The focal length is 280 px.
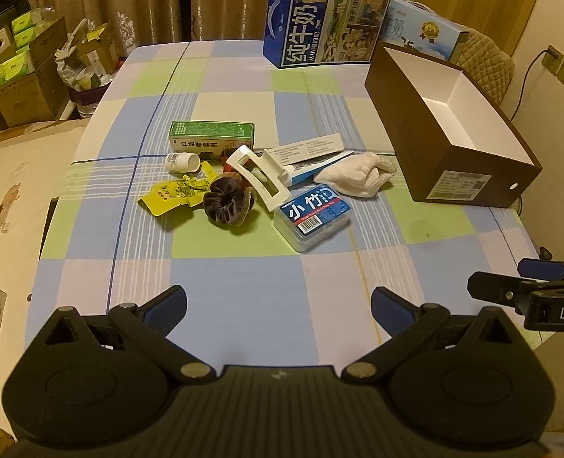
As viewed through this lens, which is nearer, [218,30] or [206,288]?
[206,288]

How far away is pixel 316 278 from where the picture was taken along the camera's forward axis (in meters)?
0.315

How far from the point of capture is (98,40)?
72.9 cm

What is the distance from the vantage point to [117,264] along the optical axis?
0.291m

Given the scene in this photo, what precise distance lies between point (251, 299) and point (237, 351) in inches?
2.30

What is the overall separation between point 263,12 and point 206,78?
3.716 feet

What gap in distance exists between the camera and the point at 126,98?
0.458 metres

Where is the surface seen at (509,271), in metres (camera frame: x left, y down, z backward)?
(-0.369, 0.072, -0.348)

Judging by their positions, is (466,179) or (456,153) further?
(466,179)

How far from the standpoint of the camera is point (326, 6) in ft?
1.507

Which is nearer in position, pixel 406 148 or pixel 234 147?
pixel 234 147

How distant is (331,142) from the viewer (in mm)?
398

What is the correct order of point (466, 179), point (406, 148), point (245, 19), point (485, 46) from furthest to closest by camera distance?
point (245, 19), point (485, 46), point (406, 148), point (466, 179)

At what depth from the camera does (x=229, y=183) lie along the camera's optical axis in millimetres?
322

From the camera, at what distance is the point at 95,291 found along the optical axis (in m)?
0.268

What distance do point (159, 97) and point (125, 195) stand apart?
23.9 cm

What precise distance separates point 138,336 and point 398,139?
47.6 cm

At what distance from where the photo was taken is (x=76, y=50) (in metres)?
0.746

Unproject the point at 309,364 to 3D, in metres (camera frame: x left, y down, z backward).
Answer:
(-0.028, 0.137, -0.263)

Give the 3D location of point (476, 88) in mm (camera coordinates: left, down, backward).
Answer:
(-446, -315, -474)

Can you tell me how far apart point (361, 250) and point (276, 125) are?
0.827ft

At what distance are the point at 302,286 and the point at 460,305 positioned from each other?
0.708 ft

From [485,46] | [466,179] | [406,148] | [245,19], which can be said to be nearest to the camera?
[466,179]
